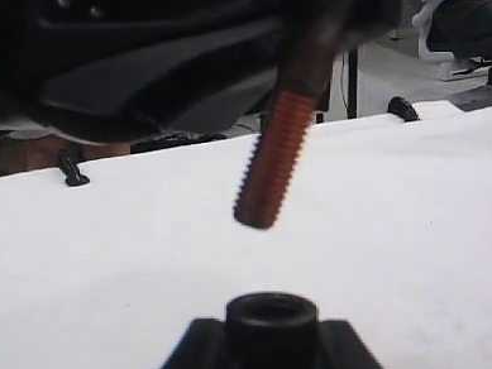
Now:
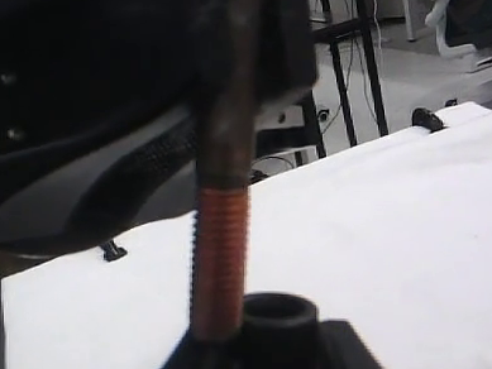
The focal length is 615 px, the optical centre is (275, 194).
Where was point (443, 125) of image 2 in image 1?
[417, 117]
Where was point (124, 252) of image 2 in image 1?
[87, 180]
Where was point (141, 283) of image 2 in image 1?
[100, 212]
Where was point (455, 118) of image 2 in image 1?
[430, 112]
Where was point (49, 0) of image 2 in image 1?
moved
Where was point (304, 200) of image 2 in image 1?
hidden
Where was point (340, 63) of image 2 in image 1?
hidden
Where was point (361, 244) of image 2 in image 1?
[322, 211]
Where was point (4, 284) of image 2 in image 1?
out of view
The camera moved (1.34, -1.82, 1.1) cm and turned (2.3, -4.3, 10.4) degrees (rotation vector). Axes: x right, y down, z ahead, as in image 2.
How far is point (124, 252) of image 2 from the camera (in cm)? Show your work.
Same point in image 1: (87, 180)
Lens distortion: small
Corrected for the turn = (87, 180) rotated by (-2.3, 4.3, -10.4) degrees = (139, 234)
Shift in y = 234 - 252 = -18 px
Pixels from centre = 234 - 194 = 40 px
Depth = (focal length * move down - pixels from centre * move ahead) / shift = (615 * (-1.82) - 40 * 1.1) / (-18) = (-1119.3 - 44) / (-18) = -1163.3 / (-18) = 64.6 cm
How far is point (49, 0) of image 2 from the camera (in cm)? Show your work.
Same point in image 1: it moved, so can't triangulate
Depth by eye ≈ 11.0 cm
